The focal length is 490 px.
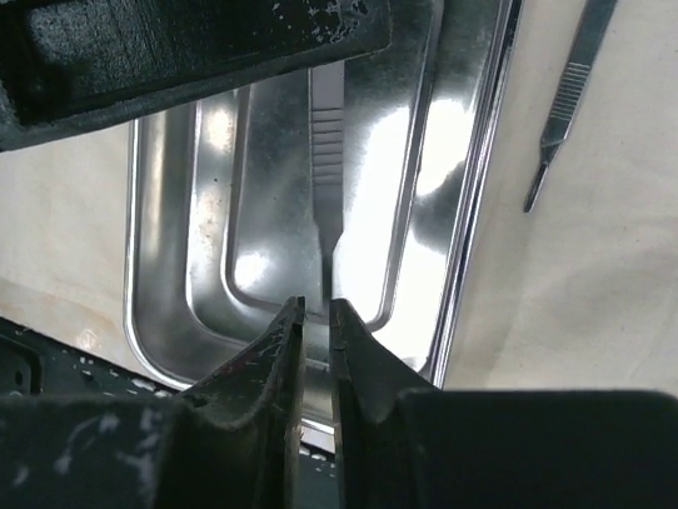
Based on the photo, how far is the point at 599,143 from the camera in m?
0.207

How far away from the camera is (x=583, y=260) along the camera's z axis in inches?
8.64

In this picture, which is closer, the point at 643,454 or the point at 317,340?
the point at 643,454

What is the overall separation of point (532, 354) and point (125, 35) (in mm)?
215

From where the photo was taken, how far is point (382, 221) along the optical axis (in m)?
0.242

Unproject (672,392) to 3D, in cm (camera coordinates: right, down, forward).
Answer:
(15.0, 6.2, 22.1)

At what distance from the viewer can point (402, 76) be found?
0.731 feet

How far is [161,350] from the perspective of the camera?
25.7 cm

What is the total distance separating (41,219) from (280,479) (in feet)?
0.958

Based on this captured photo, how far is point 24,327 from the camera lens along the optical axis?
33.7cm

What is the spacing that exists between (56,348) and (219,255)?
6.05 inches

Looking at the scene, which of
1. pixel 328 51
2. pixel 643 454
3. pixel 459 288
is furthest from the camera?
pixel 459 288

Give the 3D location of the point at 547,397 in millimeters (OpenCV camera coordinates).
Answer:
(15, 10, 36)

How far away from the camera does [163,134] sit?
0.238 metres

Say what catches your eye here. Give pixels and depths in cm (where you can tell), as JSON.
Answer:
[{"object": "thin metal instrument", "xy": [327, 165]}, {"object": "tray", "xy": [156, 253], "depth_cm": 25.4}]

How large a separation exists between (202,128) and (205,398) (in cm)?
20.8

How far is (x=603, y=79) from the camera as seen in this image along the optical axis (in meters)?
0.201

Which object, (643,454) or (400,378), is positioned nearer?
(643,454)
